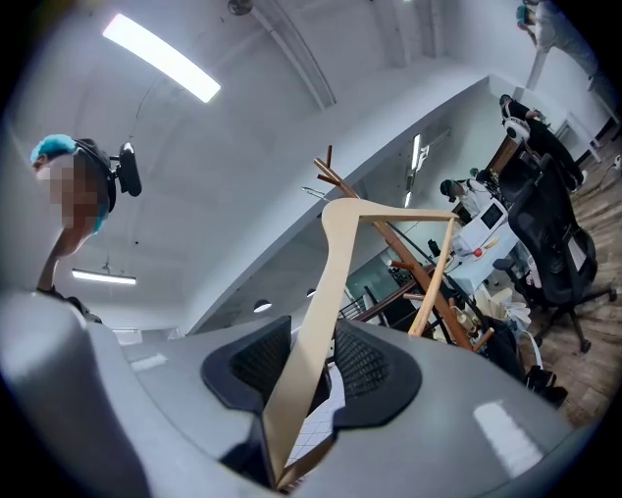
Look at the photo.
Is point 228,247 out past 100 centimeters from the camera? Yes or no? Yes.
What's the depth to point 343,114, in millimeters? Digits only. 1560
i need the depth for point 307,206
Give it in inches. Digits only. 61.8
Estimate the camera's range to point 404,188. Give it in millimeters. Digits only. 4870
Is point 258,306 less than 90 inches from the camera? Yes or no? No.
